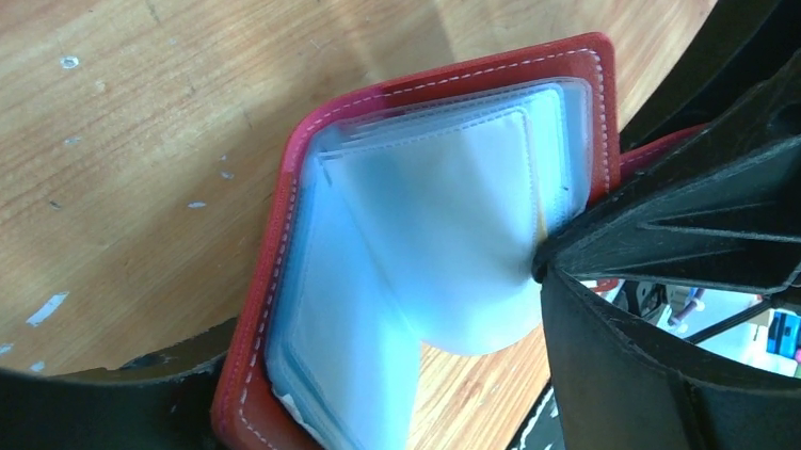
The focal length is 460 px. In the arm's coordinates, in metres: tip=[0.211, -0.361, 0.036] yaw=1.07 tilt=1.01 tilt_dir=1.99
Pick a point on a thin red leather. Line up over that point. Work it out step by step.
Thin red leather: at (257, 430)
Going straight down, the gripper lands at: (439, 275)
Error right in the image: about -0.073 m
Error up in the image: about -0.009 m
Image right, in the arm's axes = (cos(yaw), sin(yaw)) = (cos(1.07), sin(1.07)) = (0.480, 0.877)
Image up, in the arm's axes = (-sin(yaw), cos(yaw)) = (-0.877, 0.480)
Move = error right * image right + error up * image up = -0.073 * (0.480, 0.877) + (-0.009) * (-0.877, 0.480) = (-0.027, -0.068) m
Goal = tip + move = (0.211, -0.361) + (-0.027, -0.068) = (0.184, -0.429) m
Length of the move = sqrt((-0.027)^2 + (-0.068)^2) = 0.073 m
Already lined up (within 0.02 m)? 0.073 >= 0.02, so no
